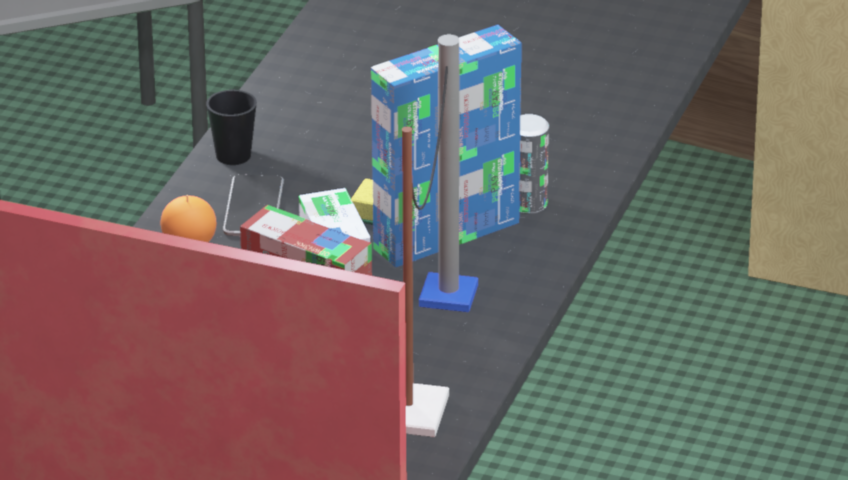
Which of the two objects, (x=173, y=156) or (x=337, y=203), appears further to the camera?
(x=173, y=156)

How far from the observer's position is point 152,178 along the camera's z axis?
706.6cm

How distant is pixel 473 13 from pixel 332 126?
0.380 m

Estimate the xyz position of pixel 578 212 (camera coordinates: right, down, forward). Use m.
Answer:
(0.214, -0.038, 5.386)

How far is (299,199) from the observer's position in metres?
5.277

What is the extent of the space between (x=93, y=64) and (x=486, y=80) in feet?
7.593

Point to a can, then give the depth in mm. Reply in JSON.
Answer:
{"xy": [533, 164], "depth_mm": 5334}

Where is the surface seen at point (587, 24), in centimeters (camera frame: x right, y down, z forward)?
(24.4, -32.2, 581.3)

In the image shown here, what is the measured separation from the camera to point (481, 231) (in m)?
5.331

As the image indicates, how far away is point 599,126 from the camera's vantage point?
557.3 centimetres

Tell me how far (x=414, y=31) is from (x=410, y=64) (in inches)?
25.39

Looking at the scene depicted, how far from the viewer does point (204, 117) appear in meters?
6.869

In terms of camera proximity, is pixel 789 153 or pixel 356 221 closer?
pixel 356 221

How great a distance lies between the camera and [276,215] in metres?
4.998

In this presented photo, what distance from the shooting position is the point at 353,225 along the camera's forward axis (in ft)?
17.103

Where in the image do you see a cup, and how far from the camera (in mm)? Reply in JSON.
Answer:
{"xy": [232, 125], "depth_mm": 5443}

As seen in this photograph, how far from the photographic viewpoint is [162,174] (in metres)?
7.077

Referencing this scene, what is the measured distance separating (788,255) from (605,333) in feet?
1.173
